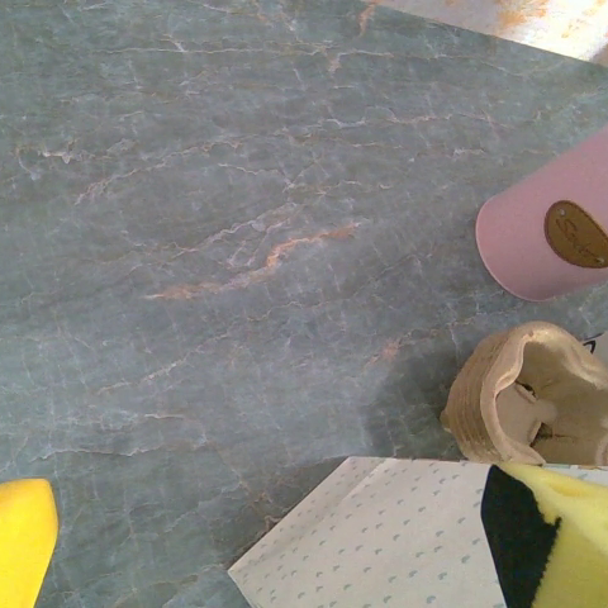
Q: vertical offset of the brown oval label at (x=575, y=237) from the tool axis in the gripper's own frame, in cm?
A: down 3.8 cm
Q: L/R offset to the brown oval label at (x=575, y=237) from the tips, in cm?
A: right 21.8 cm
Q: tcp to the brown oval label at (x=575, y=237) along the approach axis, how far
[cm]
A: roughly 27.1 cm
